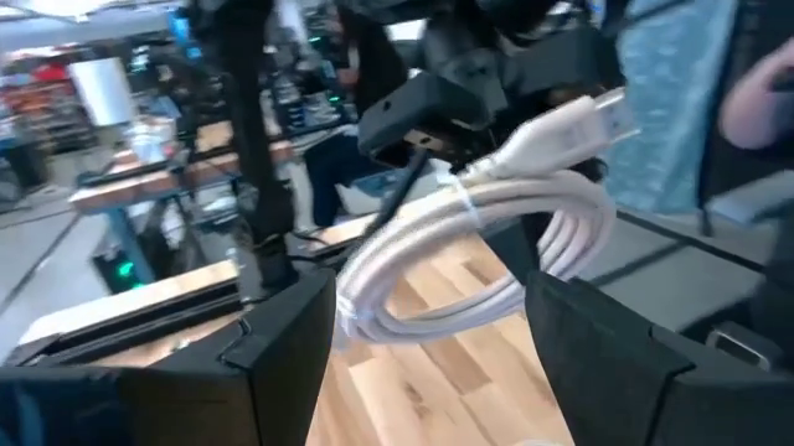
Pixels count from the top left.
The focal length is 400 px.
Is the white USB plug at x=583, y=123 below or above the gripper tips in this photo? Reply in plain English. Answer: The white USB plug at x=583, y=123 appears above the gripper tips in the photo.
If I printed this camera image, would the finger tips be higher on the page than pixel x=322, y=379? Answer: Yes.
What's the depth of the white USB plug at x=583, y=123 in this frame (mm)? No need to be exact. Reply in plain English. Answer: The distance between the lens and the white USB plug at x=583, y=123 is 148 mm.
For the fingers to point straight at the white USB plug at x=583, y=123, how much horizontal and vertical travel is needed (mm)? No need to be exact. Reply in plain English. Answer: The gripper is lined up with the white USB plug at x=583, y=123 once it moves 58 mm right and 41 mm up.
